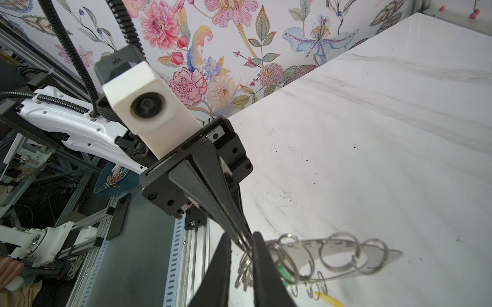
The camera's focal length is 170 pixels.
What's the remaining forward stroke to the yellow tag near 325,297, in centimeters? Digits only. 7.7
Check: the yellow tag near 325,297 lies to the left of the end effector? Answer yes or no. No
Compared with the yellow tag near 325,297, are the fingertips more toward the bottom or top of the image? Top
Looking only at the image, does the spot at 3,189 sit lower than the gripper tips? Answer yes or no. No
